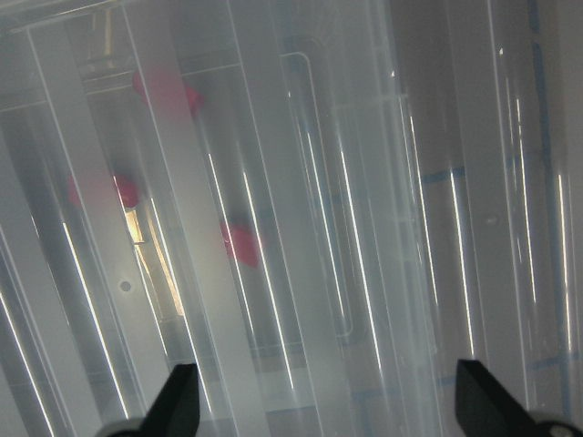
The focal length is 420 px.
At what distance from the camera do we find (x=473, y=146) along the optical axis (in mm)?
433

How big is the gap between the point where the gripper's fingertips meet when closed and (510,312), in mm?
390

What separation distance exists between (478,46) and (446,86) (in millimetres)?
48

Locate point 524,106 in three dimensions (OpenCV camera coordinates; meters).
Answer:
(0.229, -0.111, 0.424)

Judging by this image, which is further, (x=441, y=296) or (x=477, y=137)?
(x=441, y=296)

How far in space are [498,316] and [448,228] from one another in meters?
0.12

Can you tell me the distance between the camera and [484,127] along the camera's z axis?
42.9cm

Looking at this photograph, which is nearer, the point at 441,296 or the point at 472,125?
the point at 472,125

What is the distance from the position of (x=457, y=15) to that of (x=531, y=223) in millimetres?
227

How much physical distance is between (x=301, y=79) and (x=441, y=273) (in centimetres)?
25.5

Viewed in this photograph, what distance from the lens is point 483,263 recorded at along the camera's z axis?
0.46m

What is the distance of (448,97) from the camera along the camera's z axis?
1.388ft

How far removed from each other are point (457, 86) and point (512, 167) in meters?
0.10

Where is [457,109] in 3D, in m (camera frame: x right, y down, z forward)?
(0.162, -0.107, 0.425)

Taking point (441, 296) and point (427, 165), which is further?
point (441, 296)

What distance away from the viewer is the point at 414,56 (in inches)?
16.34

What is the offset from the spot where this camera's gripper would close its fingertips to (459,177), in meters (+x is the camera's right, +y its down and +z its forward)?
(0.159, -0.100, 0.280)

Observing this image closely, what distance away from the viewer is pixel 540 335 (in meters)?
0.48

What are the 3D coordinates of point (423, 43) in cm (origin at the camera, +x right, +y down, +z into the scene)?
(12.4, -16.9, 41.2)

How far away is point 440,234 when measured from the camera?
45.3 cm

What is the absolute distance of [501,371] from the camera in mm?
487

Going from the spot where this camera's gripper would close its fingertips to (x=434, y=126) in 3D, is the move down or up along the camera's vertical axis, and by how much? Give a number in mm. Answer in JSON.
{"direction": "up", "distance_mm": 151}

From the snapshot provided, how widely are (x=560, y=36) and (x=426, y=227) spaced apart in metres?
0.23

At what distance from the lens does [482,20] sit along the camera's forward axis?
0.41m
